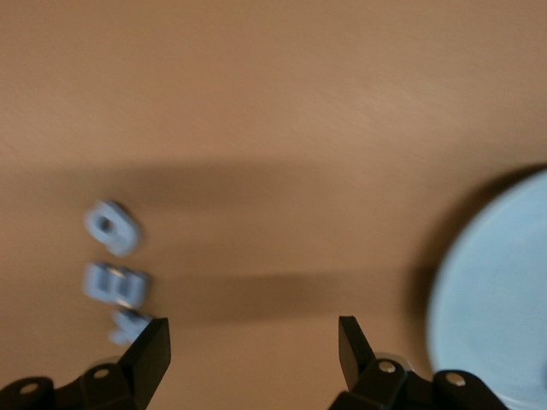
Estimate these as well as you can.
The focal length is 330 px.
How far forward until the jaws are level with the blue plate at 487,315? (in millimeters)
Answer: 53 mm
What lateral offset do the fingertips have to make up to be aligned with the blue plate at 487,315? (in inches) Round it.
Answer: 6 in right
